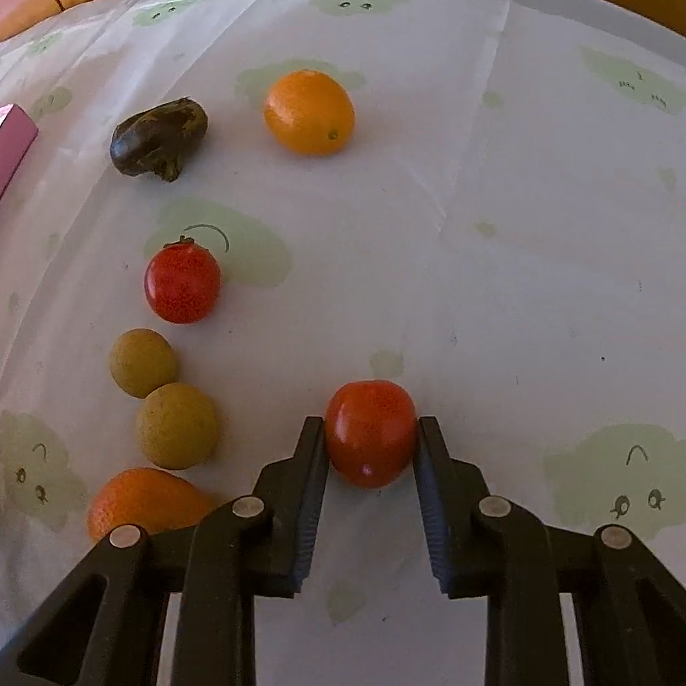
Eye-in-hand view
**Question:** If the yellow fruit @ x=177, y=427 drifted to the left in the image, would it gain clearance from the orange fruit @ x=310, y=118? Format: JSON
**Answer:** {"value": "yes"}

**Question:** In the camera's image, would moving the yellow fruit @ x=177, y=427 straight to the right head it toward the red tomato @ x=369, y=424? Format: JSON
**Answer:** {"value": "yes"}

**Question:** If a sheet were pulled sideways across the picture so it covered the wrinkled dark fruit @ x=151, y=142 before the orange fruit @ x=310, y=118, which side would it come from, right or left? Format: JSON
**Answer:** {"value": "left"}

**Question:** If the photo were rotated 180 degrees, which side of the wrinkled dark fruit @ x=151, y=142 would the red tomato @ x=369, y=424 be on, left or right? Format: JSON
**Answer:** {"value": "left"}

